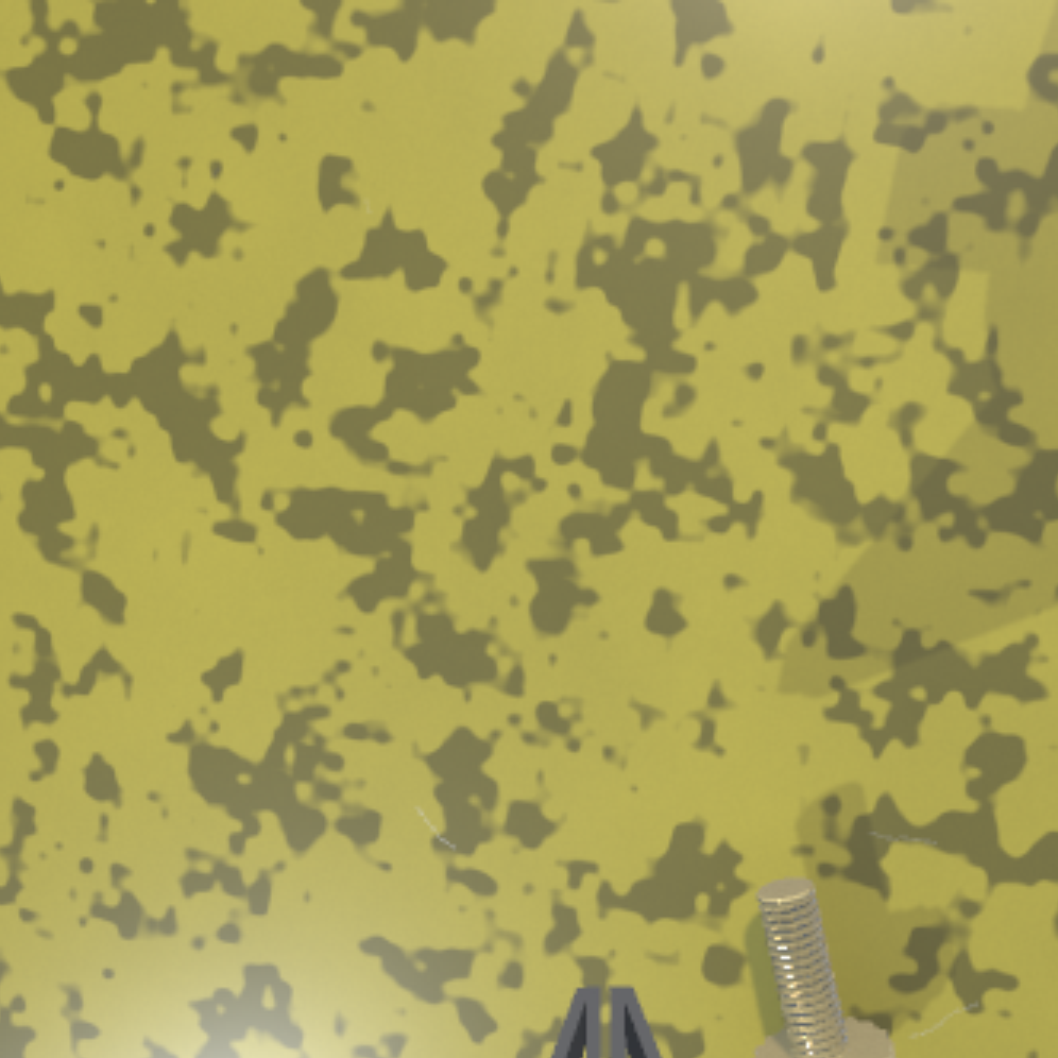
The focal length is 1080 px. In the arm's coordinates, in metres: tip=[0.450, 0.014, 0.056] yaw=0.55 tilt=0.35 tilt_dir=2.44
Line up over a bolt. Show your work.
Bolt: pixel (817, 1050)
Where the gripper would land: (631, 893)
Gap right in the image ≈ 0.026 m
Gap up in the image ≈ -0.016 m
Image right, in the arm's axes = (cos(yaw), sin(yaw)) = (cos(0.55), sin(0.55)) = (0.853, 0.523)
Image up, in the arm's axes = (-sin(yaw), cos(yaw)) = (-0.523, 0.853)
Move = gap right · image right + gap up · image up = 0.026 · (0.853, 0.523) + (-0.016) · (-0.523, 0.853) = (0.031, 0.000) m
Goal = tip + move = (0.450, 0.014) + (0.031, 0.000) = (0.481, 0.014) m
Distance to move = √(0.031² + 0.000²) = 0.031 m
Lined up before moving (within 0.02 m)? 0.031 ≥ 0.02, so no
